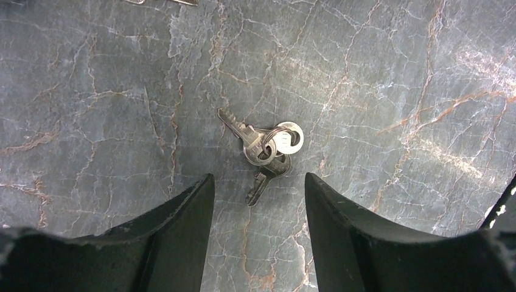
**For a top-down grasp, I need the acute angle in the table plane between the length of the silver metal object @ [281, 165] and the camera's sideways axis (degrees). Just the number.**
43

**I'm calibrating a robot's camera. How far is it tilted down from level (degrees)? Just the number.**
74

